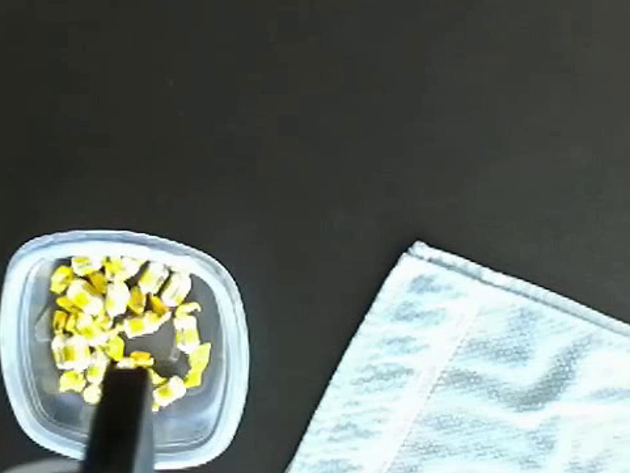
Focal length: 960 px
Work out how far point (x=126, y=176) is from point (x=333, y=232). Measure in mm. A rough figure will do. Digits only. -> 147
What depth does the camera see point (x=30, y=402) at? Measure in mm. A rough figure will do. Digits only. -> 691
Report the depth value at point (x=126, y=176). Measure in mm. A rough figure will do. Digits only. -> 657
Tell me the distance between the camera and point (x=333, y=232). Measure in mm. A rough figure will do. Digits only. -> 653
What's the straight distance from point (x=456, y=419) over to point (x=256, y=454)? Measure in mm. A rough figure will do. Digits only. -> 150
